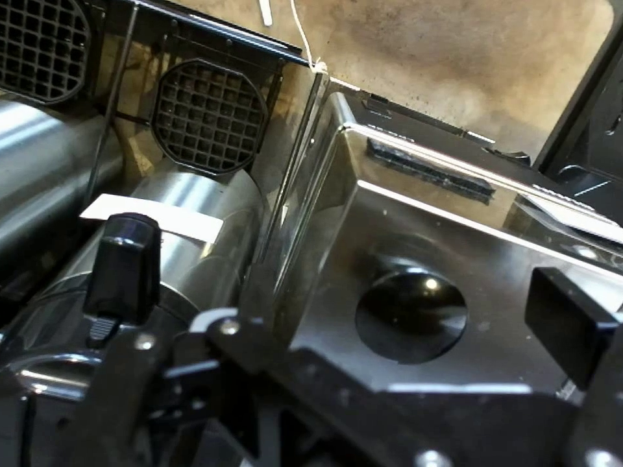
Between pixel (572, 37) and the round black knob near (411, 318), the one closer to the camera is the round black knob near (411, 318).
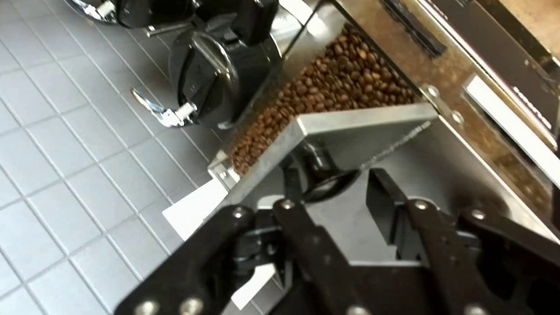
Between pixel (99, 109) and pixel (45, 214), the one closer to the camera is pixel (45, 214).
